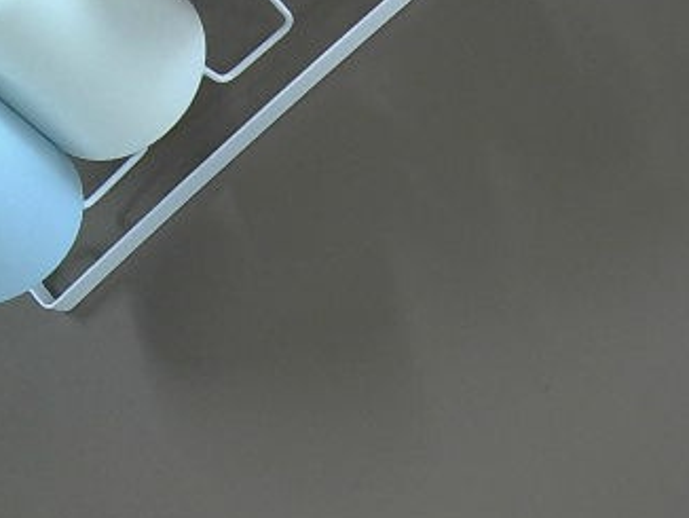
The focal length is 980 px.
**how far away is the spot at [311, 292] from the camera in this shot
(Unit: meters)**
0.440 m.

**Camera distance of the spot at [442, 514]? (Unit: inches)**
Close to 16.0 in.

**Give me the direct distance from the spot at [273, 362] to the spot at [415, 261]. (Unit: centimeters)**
They're about 7.7 cm apart.

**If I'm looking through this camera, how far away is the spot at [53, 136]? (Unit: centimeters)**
Estimated at 37.0 cm.

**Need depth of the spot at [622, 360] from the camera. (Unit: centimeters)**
Its depth is about 39.7 cm.

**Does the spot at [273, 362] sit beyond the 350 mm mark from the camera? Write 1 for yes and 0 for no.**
1

